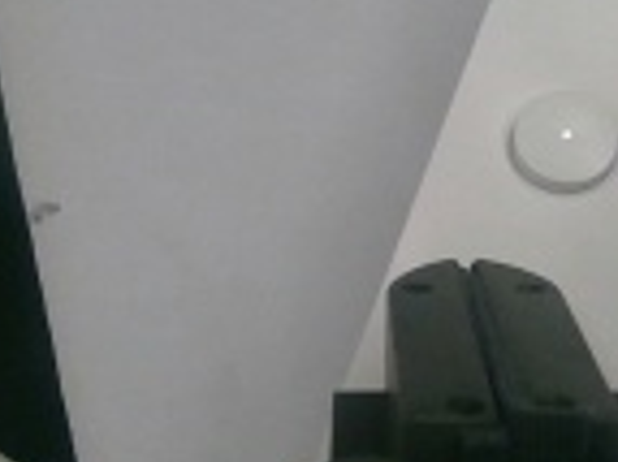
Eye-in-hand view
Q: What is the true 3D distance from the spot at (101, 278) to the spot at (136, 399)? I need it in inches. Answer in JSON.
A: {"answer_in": 0.9}
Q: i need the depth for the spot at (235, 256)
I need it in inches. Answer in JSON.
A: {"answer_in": 6.3}
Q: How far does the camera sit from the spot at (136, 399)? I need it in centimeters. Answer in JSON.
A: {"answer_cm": 15.1}
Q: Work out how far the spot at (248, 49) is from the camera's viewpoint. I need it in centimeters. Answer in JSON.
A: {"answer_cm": 17.6}
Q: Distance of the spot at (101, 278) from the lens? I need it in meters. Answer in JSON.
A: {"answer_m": 0.160}
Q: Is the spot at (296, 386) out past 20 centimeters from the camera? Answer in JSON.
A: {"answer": false}
